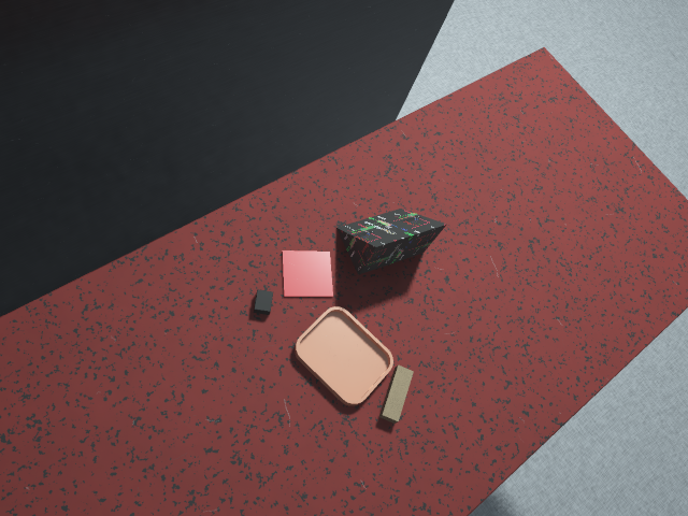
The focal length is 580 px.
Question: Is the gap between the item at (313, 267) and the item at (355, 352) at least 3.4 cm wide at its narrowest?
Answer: no

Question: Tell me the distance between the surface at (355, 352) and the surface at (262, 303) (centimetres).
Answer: 14.0

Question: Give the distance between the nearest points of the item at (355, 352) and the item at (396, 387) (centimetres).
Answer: 0.6

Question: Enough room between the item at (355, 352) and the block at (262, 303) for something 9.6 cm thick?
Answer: no

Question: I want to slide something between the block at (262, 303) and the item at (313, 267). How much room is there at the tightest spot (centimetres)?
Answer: 1.6

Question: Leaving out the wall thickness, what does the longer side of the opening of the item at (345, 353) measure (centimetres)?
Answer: 10.9

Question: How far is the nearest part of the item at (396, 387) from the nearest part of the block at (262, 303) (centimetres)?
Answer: 18.5

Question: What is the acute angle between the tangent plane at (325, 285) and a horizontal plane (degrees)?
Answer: 0

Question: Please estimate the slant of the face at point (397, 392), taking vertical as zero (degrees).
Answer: 89

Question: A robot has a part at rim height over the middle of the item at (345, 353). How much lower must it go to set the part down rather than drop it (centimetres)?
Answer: 1.0

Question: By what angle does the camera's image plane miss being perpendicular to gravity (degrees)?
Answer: 28

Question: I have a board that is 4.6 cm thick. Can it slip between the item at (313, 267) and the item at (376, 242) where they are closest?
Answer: no

